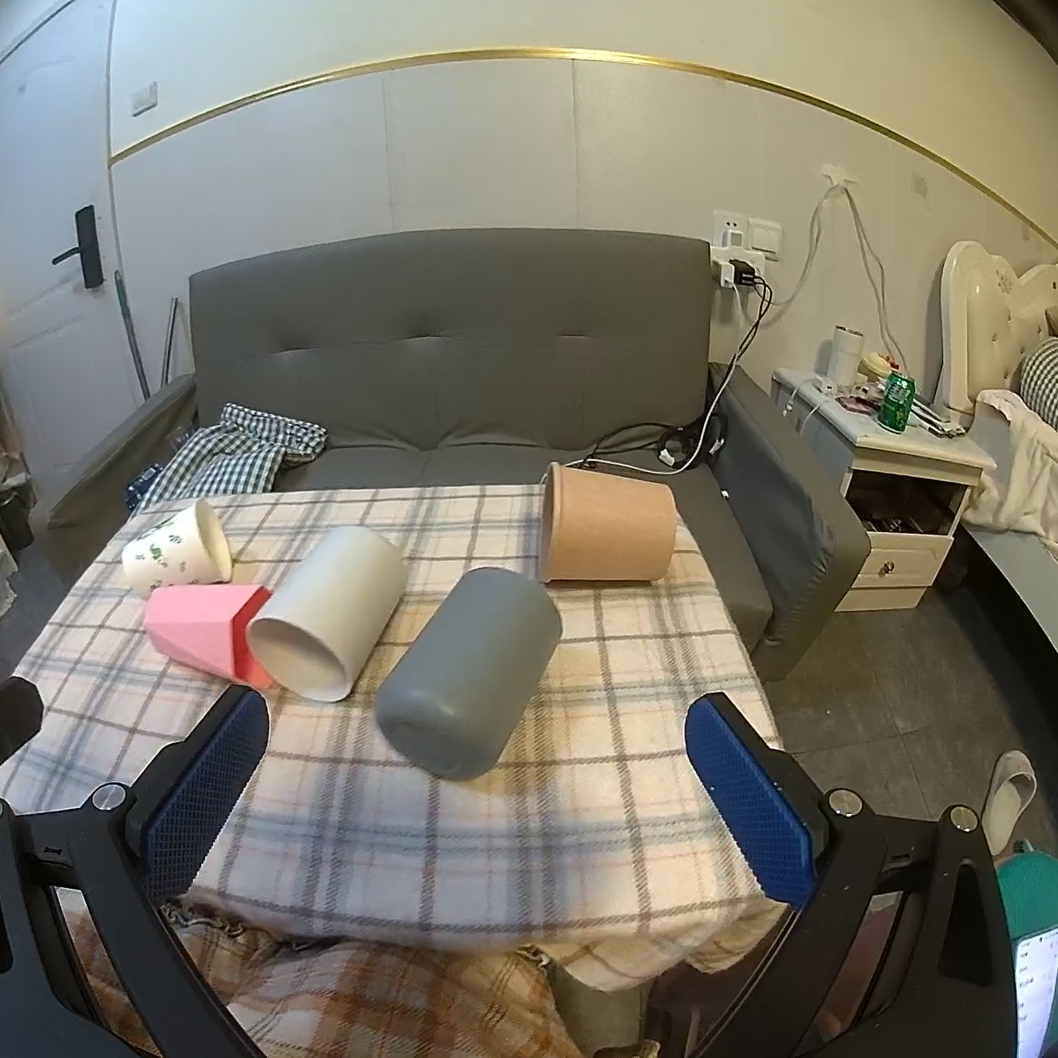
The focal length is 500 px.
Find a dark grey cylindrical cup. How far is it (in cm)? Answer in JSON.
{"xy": [449, 706], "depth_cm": 21.8}
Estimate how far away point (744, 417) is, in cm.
79.8
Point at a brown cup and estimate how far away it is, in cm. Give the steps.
Location: (608, 526)
Opposite edges: (604, 579), (613, 474)
Apparent size = √((613 − 604)² + (579 − 474)²) = 105 px
Real size ≈ 7.5 cm
Depth = focal length × real size ÷ apparent size = 500 × 7.5 ÷ 105 = 35.7 cm
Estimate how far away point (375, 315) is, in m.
0.937
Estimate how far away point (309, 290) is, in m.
0.921
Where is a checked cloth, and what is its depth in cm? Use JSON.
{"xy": [594, 850], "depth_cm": 21.1}
